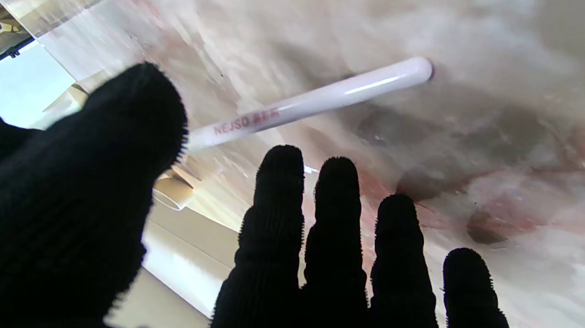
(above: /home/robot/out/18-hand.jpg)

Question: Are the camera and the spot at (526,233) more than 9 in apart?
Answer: no

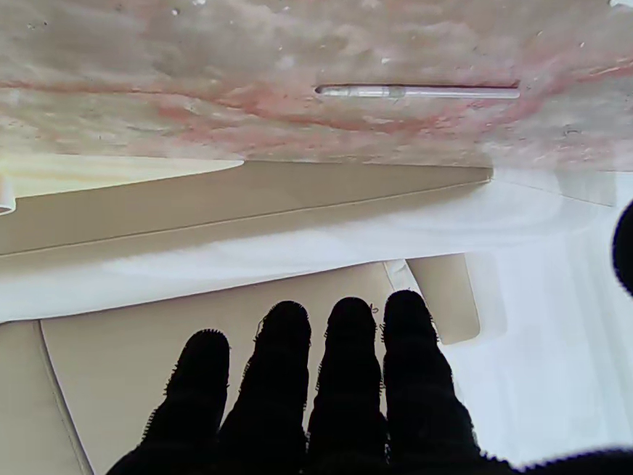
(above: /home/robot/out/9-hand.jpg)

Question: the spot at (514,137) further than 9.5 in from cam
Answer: yes

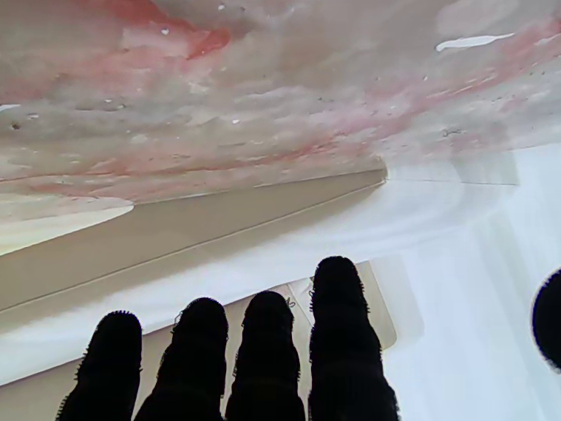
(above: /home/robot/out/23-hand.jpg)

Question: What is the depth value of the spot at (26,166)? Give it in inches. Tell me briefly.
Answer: Maybe 11 in.

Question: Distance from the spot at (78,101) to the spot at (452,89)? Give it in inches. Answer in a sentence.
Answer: I get 10 in.

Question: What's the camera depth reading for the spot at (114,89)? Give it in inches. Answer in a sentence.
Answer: I'd estimate 7 in.

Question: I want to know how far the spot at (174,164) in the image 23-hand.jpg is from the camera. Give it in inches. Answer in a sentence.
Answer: The depth is 13 in.

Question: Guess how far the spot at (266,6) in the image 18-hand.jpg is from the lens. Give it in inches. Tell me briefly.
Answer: About 5 in from the camera.

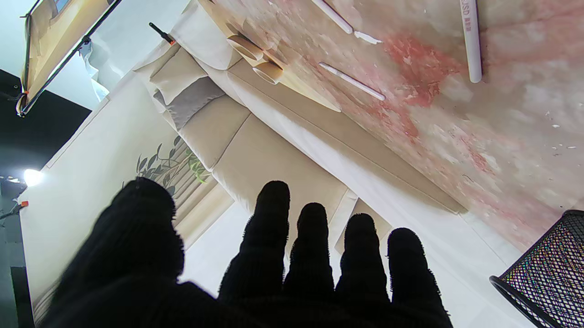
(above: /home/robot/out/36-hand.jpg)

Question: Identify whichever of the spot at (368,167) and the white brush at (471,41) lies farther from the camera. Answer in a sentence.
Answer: The spot at (368,167) is the farther one.

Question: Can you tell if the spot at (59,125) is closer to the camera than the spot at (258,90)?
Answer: no

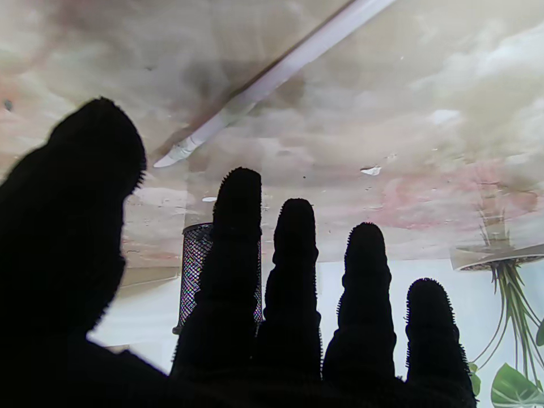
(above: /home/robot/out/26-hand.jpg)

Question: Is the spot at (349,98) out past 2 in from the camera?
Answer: yes

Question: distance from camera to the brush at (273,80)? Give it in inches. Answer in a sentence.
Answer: It's roughly 5 in from the lens.

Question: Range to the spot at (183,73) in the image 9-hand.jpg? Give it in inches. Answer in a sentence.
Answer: The camera is 11 in from the spot at (183,73) in the image 9-hand.jpg.

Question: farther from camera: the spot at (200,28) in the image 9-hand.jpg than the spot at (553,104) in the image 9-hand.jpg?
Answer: no

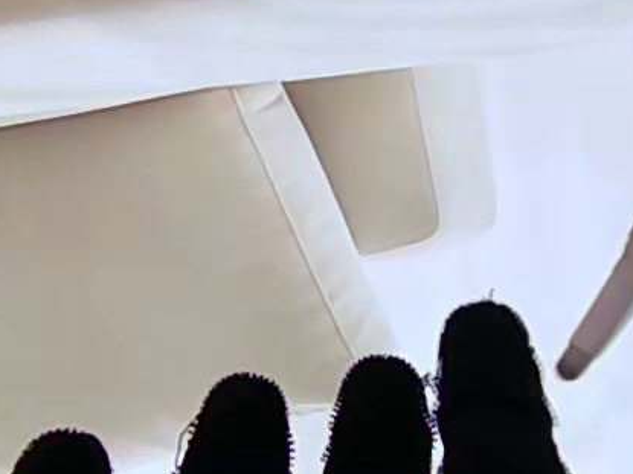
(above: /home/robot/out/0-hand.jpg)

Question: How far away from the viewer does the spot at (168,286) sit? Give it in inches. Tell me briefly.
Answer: 20 in from the camera.

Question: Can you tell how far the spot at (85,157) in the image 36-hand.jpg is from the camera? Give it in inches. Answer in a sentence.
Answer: That's 37 in.

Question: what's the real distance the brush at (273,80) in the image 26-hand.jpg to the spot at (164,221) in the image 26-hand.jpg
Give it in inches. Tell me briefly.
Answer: Roughly 9 in.

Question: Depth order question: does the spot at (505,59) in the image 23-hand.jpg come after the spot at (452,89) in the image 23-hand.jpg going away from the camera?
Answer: no

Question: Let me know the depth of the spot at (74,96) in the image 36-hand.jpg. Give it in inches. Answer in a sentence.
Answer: I'd estimate 114 in.

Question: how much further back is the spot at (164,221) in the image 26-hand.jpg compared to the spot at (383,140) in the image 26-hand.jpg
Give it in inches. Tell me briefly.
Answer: Close to 5 in.

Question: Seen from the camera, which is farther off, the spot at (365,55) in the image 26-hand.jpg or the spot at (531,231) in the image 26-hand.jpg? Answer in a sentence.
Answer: It would be the spot at (531,231) in the image 26-hand.jpg.

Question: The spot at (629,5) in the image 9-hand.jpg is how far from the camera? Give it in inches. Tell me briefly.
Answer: Somewhere near 8 in.

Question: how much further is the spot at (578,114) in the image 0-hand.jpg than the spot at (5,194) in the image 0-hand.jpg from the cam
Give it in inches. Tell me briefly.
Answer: 6 in farther.

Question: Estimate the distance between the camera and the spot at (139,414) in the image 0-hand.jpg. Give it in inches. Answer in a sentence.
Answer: The spot at (139,414) in the image 0-hand.jpg sits about 20 in away.

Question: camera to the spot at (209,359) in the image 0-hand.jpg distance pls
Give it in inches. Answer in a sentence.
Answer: I'd estimate 20 in.

